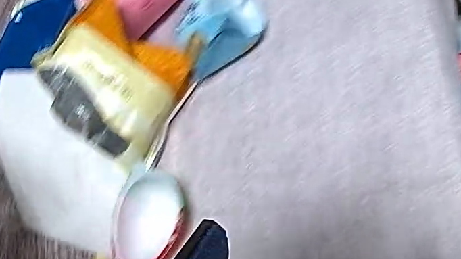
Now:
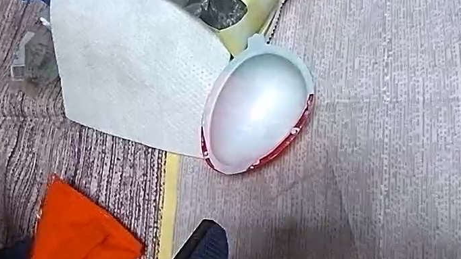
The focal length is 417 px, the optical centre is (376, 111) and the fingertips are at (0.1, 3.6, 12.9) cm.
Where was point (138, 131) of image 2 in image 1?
[73, 239]
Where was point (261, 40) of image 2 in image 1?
[144, 165]
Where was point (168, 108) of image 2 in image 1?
[89, 222]
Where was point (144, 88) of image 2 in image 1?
[71, 206]
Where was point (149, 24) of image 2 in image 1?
[66, 155]
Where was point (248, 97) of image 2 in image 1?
[138, 215]
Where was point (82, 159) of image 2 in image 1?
[39, 258]
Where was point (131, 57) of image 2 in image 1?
[58, 181]
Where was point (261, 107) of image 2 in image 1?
[147, 223]
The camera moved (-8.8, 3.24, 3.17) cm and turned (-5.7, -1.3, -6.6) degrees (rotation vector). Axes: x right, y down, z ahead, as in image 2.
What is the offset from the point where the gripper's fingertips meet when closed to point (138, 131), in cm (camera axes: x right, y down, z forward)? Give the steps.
In image 1: (73, 239)
Lens distortion: too large to triangulate
Estimated depth ≈ 22.4 cm
Right of the camera ≈ -14.4 cm
Down from the camera ≈ 1.2 cm
Offset = (right, down, depth) − fingertips = (-14.4, 1.2, 22.4) − (0.1, 3.6, 12.9) = (-14.5, -2.4, 9.5) cm
Would closing now pinch that exact spot? no
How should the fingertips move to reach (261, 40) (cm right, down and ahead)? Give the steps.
In image 1: (144, 165)
Lens distortion: too large to triangulate
Estimated depth ≈ 21.9 cm
Right of the camera ≈ -6.3 cm
Down from the camera ≈ -3.9 cm
Offset = (right, down, depth) − fingertips = (-6.3, -3.9, 21.9) − (0.1, 3.6, 12.9) = (-6.4, -7.5, 9.0) cm
Would closing now pinch that exact spot? no
